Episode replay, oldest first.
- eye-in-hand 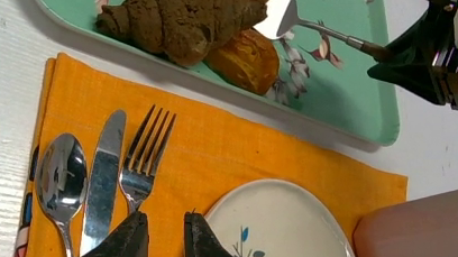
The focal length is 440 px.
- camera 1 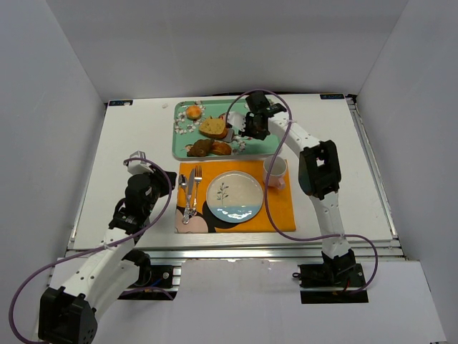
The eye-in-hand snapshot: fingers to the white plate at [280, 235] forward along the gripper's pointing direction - 4.5 inches
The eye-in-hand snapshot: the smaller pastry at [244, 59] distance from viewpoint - 14.6 inches
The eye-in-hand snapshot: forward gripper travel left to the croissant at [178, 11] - 7.9 inches
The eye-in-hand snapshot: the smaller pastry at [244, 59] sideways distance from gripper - right by 2.2 inches
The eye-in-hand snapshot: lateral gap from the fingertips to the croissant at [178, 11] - right by 0.1 inches
